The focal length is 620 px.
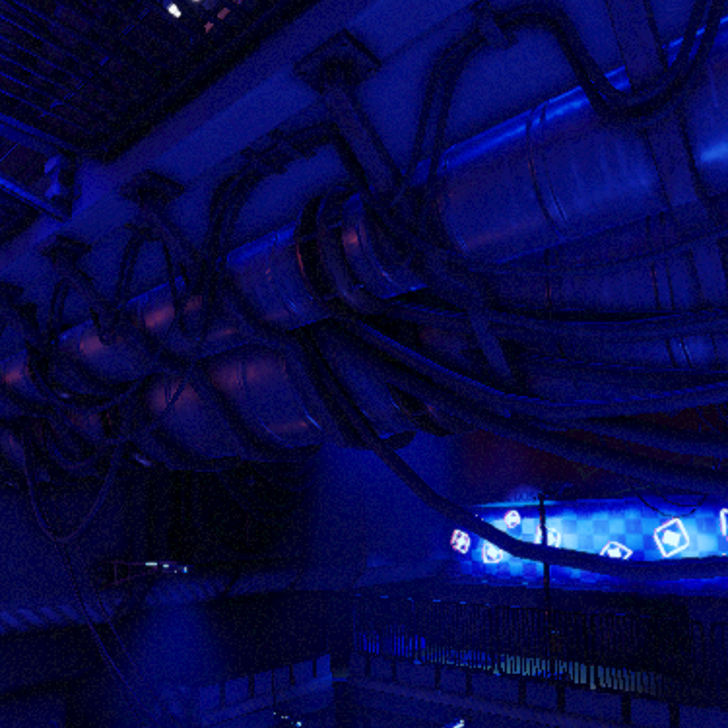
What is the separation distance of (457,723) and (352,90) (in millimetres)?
15886

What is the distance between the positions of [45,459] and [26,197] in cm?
619

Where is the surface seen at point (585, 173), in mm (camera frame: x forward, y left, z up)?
(3910, -1270, 1071)

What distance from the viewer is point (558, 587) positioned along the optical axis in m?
21.3

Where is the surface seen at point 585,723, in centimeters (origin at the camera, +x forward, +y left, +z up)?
(1405, -524, -855)

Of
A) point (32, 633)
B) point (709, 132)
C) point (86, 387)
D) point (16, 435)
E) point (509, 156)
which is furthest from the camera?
point (32, 633)

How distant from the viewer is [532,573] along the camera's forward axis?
22024mm

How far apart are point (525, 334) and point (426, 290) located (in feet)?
3.93

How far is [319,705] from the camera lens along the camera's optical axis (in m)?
17.4

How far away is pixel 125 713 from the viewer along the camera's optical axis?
1476 centimetres

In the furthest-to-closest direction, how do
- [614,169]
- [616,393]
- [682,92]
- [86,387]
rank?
[86,387] → [616,393] → [614,169] → [682,92]

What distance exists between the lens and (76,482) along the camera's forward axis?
1048 cm

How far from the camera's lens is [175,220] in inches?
230

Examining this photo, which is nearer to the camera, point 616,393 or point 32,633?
point 616,393

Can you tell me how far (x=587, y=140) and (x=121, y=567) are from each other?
12.2 meters

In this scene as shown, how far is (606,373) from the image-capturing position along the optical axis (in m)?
4.59

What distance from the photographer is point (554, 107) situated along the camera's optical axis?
407 cm

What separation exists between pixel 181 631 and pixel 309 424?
13106mm

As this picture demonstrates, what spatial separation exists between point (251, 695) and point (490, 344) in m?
14.9

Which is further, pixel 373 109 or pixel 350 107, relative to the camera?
pixel 373 109

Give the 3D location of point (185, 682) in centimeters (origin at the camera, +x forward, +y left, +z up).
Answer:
(1647, 516, -917)

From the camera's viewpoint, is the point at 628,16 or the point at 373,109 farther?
the point at 373,109

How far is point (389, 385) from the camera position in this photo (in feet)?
18.9
